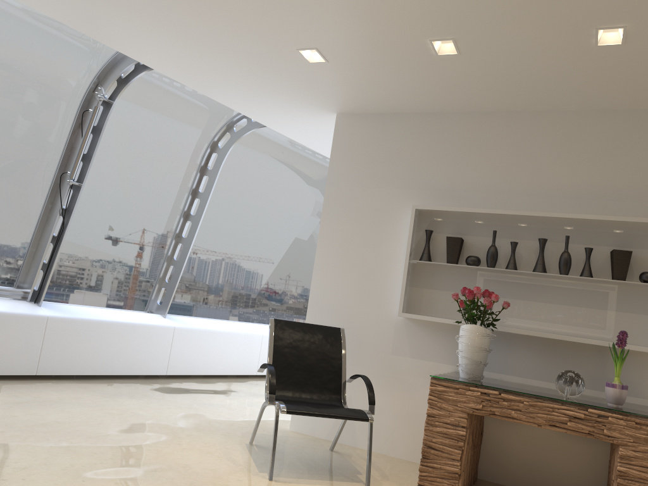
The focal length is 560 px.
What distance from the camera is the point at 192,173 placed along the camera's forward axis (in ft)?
22.3

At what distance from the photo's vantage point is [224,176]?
283 inches

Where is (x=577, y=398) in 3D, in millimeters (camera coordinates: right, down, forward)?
(1622, 998, 3592)

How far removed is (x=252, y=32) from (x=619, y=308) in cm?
319

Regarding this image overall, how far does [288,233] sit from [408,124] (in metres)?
3.80

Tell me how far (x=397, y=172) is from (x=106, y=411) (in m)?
3.16

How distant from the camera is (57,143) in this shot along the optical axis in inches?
218

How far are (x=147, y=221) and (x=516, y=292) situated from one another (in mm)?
4289

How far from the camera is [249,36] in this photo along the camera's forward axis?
3965 mm

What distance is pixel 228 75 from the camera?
15.5 ft

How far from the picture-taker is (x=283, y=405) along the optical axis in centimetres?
359

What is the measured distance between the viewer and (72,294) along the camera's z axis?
6.19 metres

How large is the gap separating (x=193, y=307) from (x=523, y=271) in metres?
4.68

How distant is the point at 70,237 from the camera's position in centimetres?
596

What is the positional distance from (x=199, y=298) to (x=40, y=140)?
294 cm

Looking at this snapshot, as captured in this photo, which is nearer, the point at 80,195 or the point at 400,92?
the point at 400,92

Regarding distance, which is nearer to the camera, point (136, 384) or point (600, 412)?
point (600, 412)

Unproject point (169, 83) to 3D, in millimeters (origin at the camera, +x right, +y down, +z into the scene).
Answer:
(-1621, -1668, 5881)

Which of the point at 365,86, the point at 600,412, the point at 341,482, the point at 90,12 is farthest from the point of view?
the point at 365,86

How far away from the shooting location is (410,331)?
4626 mm

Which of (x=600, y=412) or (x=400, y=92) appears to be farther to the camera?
(x=400, y=92)

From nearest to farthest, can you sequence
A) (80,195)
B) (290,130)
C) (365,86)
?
(365,86), (80,195), (290,130)

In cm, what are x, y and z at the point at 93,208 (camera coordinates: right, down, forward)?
(-248, -37, 605)
